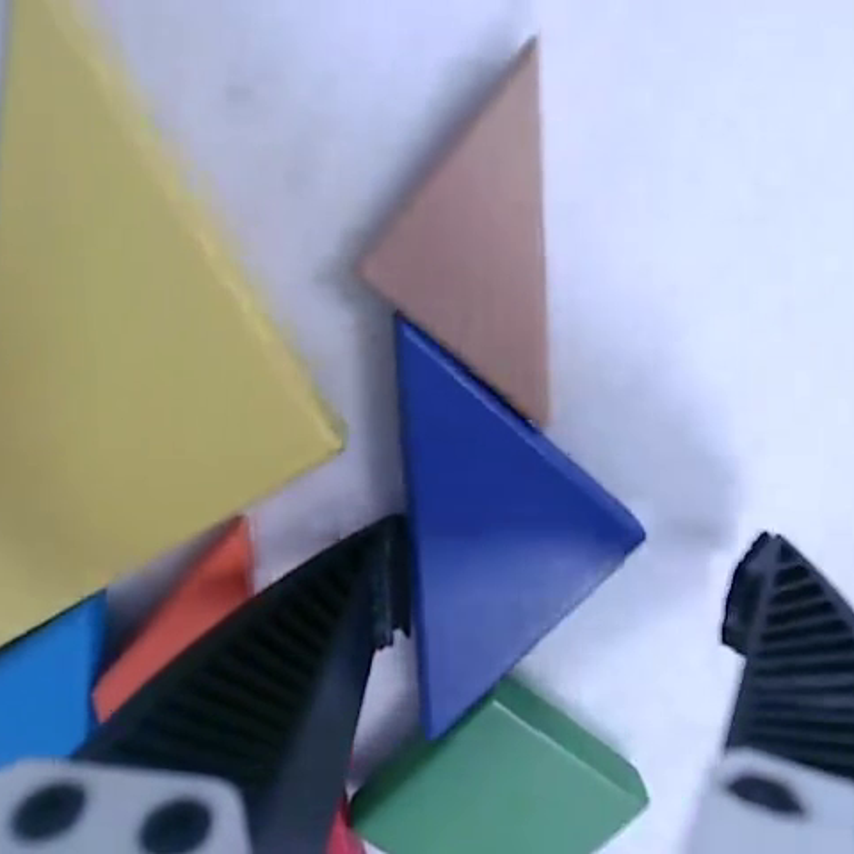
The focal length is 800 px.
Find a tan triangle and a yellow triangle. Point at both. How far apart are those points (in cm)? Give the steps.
Tan triangle: pixel (479, 249), depth ≈ 9.9 cm
Yellow triangle: pixel (107, 374), depth ≈ 10.1 cm
Difference across the image ≈ 4.9 cm
Depth difference = 10.1 − 9.9 = 0.2 cm
Total distance = √(difference across the image² + depth difference²) = √(4.9² + 0.2²) = 4.9 cm
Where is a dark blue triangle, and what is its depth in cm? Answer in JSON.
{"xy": [488, 516], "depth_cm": 10.7}
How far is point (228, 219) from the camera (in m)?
0.10
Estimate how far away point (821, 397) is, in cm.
11.0
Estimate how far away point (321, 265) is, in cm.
10.1
